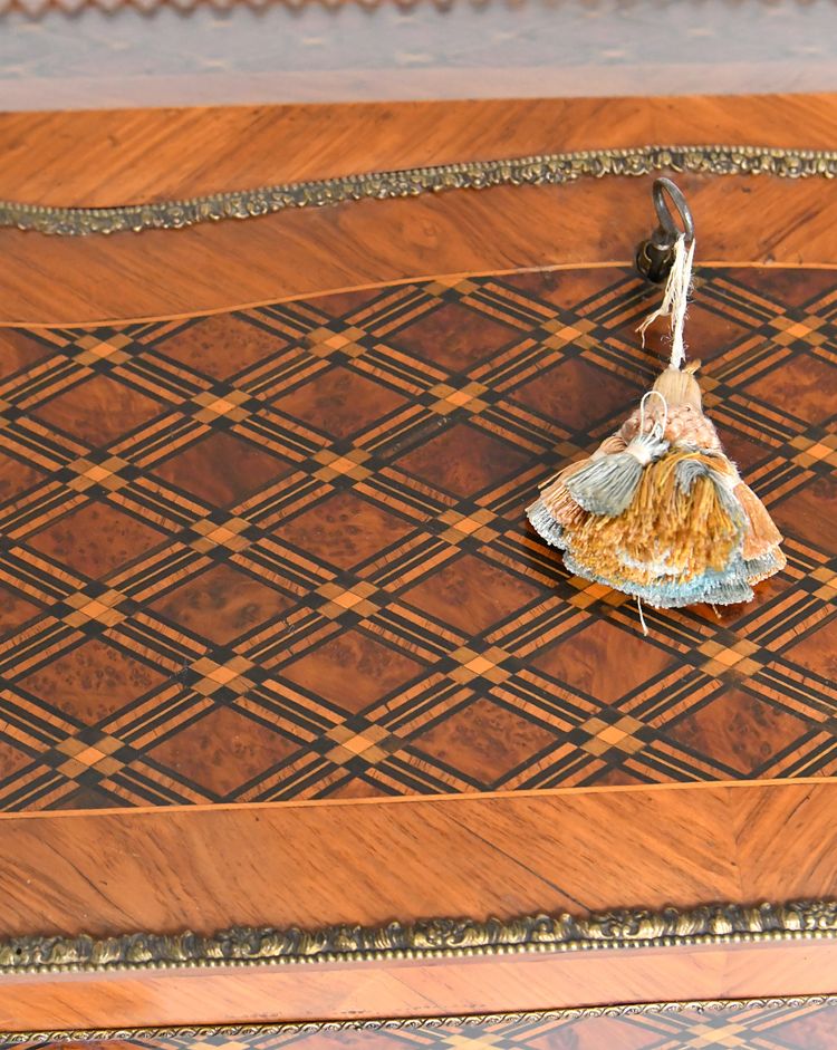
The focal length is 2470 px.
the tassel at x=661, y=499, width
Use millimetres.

~69 mm.

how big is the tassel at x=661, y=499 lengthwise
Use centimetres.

~11 cm.

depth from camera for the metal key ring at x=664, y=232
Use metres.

~0.79 m.

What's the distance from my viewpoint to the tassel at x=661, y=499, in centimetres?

~74 cm.

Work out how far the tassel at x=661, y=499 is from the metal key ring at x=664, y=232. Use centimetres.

~10 cm.

